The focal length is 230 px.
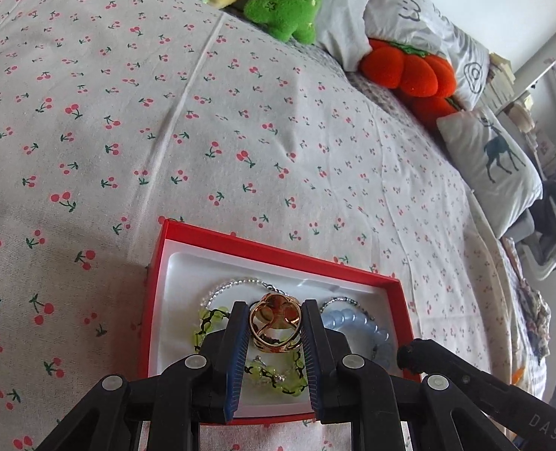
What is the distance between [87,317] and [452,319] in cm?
41.9

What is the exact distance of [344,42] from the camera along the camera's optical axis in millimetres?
577

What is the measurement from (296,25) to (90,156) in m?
0.482

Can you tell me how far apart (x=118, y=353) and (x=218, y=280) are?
73 mm

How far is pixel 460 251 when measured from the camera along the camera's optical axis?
427 mm

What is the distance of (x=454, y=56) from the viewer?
0.693 metres

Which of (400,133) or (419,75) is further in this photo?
(419,75)

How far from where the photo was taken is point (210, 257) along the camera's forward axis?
0.478ft

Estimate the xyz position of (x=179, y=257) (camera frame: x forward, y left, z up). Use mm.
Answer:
(135, 51, -16)

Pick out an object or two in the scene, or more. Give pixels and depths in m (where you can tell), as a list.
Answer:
- red jewelry box (278, 257): 0.160 m
- pale blue bead bracelet (368, 328)
- gold ring (274, 328)
- green bead bracelet (278, 384)

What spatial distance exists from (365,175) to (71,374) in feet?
1.271

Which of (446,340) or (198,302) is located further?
(446,340)

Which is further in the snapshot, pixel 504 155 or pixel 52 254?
pixel 504 155

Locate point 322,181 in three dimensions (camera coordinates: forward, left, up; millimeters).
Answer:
(295, -49, 48)

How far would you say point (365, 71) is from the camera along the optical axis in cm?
66.1

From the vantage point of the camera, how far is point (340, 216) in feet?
0.904

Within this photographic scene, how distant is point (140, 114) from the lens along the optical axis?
0.659ft

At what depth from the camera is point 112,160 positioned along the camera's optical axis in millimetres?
170
